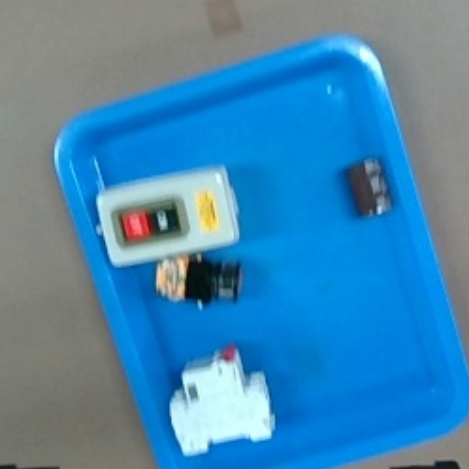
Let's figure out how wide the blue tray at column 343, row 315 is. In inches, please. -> approximately 10.3 in
